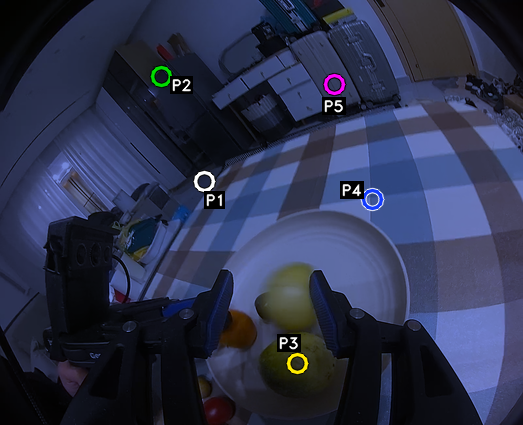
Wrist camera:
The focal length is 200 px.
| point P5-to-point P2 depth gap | 441mm. |
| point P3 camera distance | 116mm. |
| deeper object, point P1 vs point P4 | Point P1. |
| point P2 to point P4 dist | 3172mm. |
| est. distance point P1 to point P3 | 3307mm. |
